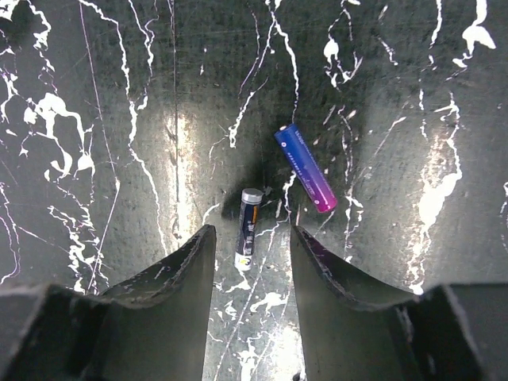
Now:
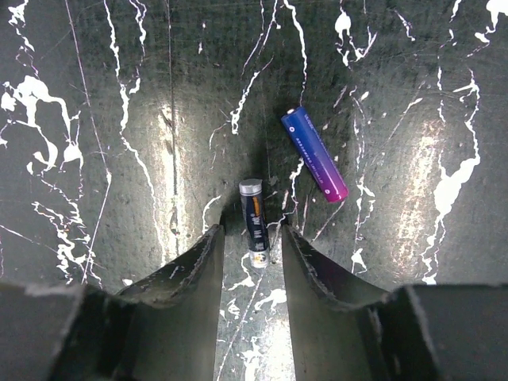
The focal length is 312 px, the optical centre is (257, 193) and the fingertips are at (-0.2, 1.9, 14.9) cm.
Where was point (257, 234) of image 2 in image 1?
[248, 240]
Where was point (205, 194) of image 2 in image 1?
[205, 202]
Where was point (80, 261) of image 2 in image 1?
[89, 261]
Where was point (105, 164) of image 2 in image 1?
[115, 173]
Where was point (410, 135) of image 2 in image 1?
[395, 150]
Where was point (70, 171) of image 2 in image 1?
[82, 178]
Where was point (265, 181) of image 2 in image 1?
[260, 191]
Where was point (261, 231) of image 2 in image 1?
[252, 237]
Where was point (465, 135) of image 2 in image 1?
[447, 151]
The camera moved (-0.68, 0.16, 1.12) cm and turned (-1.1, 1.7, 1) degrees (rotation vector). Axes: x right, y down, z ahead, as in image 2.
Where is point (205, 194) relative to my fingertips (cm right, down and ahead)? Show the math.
Match in image 1: (205, 202)
Lens distortion: small
Corrected for the turn = (205, 202) rotated by (1.1, -1.7, -1) degrees = (196, 197)
Shift in x = 196 - 205 = -9 px, too small to triangulate
Depth by eye ≈ 14.8 cm
Right of the camera = (x - centre x) × depth / focal length = (205 - 257) × 14.8 / 312 = -2.5 cm
Down from the camera = (y - centre y) × depth / focal length = (194 - 193) × 14.8 / 312 = 0.0 cm
From the fingertips = (right, down, depth) - fingertips = (-2.5, 0.0, 14.8) - (-0.2, 1.9, 14.9) = (-2.3, -1.9, -0.1) cm
Between the fingers? maybe
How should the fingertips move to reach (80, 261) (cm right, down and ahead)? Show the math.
Match in image 1: (89, 261)
Lens distortion: small
Corrected for the turn = (89, 261) rotated by (1.1, -1.7, -1) degrees = (79, 259)
Shift in y = 259 - 261 = -2 px, too small to triangulate
Depth by eye ≈ 16.8 cm
Right of the camera = (x - centre x) × depth / focal length = (80 - 257) × 16.8 / 312 = -9.5 cm
Down from the camera = (y - centre y) × depth / focal length = (261 - 193) × 16.8 / 312 = 3.7 cm
From the fingertips = (right, down, depth) - fingertips = (-9.5, 3.7, 16.8) - (-0.2, 1.9, 14.9) = (-9.3, 1.8, 1.9) cm
Between the fingers? no
